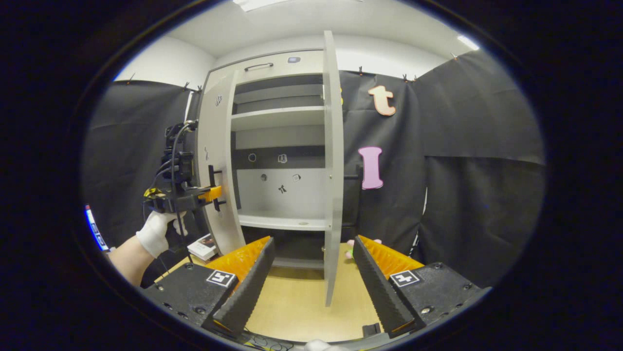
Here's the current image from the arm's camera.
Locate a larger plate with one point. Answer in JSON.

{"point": null}

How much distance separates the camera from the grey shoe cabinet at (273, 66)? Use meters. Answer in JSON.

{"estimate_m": 0.117}

